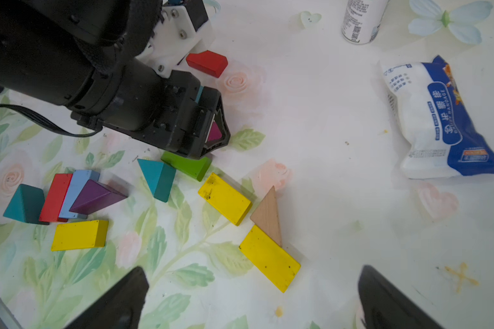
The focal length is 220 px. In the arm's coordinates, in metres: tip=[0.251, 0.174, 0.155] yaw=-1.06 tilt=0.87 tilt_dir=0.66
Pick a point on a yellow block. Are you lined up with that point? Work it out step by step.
Yellow block: pixel (268, 258)
Where the gripper would land, going straight down: (275, 260)
Error right in the picture ≈ -0.006 m
Error up in the picture ≈ 0.001 m
Picture right, in the arm's axes = (cos(yaw), sin(yaw)) = (cos(-1.06), sin(-1.06)) = (0.489, -0.872)
Picture up, in the arm's axes = (-sin(yaw), cos(yaw)) = (0.872, 0.489)
Move = error right × picture right + error up × picture up = -0.006 × (0.489, -0.872) + 0.001 × (0.872, 0.489) = (-0.002, 0.006) m
Goal = tip + move = (0.251, 0.174) + (-0.002, 0.006) = (0.249, 0.180) m
Distance to move = √((-0.002)² + 0.006²) = 0.006 m
Lined up (within 0.02 m)? 0.006 < 0.02, so yes
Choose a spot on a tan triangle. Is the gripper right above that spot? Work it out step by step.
Tan triangle: pixel (267, 215)
Where the gripper would land, going straight down: (275, 260)
Error right in the picture ≈ -0.005 m
Error up in the picture ≈ 0.040 m
Picture right, in the arm's axes = (cos(yaw), sin(yaw)) = (cos(-1.06), sin(-1.06)) = (0.489, -0.872)
Picture up, in the arm's axes = (-sin(yaw), cos(yaw)) = (0.872, 0.489)
Move = error right × picture right + error up × picture up = -0.005 × (0.489, -0.872) + 0.040 × (0.872, 0.489) = (0.032, 0.024) m
Goal = tip + move = (0.251, 0.174) + (0.032, 0.024) = (0.283, 0.198) m
Distance to move = √(0.032² + 0.024²) = 0.040 m
Lined up (within 0.02 m)? 0.040 ≥ 0.02, so no
